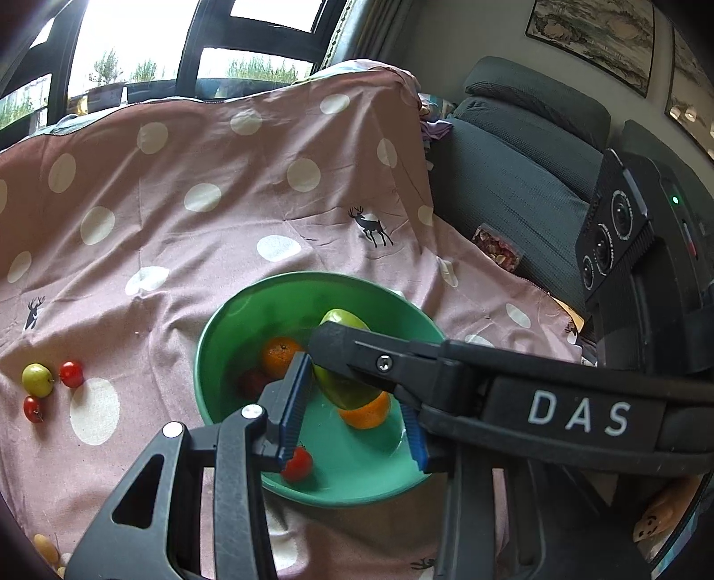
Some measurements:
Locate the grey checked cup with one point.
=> Not in view
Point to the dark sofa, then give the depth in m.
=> (513,188), 0.588 metres
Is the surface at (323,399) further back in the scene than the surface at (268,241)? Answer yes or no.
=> No
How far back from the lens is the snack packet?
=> 0.547 metres
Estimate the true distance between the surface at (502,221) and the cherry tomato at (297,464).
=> 0.639 metres
